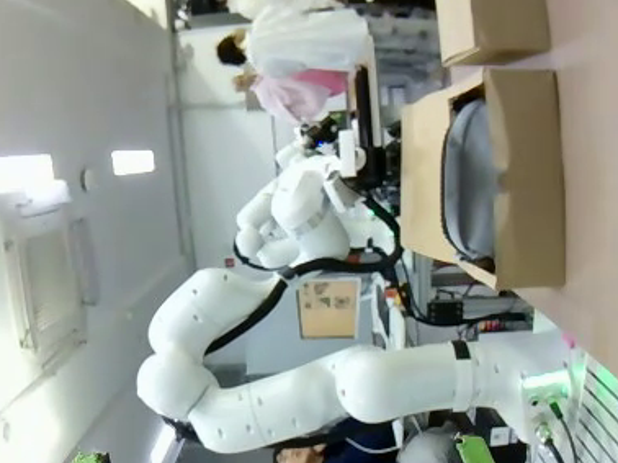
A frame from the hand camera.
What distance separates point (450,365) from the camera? Depth: 92.2 cm.
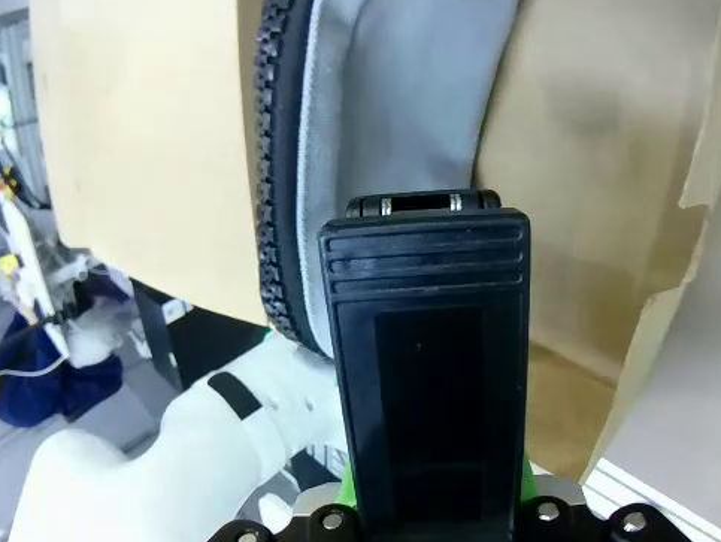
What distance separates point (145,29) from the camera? Depth: 24.3 cm.
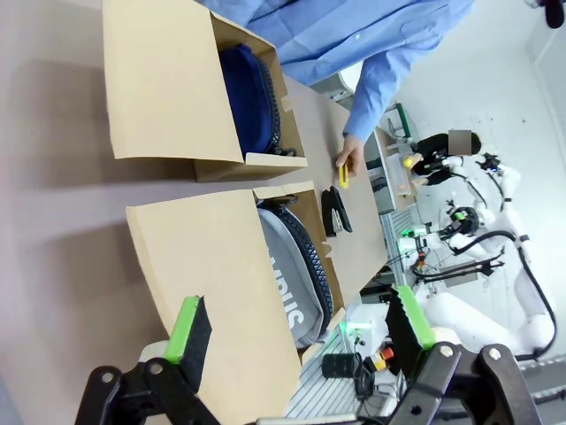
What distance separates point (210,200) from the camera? Depth: 30.6 cm.
